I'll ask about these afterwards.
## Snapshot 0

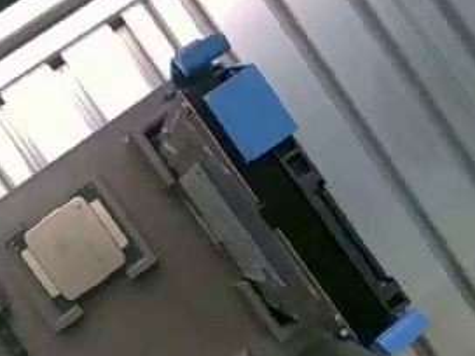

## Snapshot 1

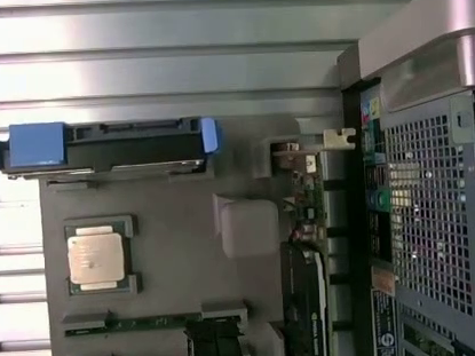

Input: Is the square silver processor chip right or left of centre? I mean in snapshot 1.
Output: Left
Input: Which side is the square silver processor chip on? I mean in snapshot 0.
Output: Left
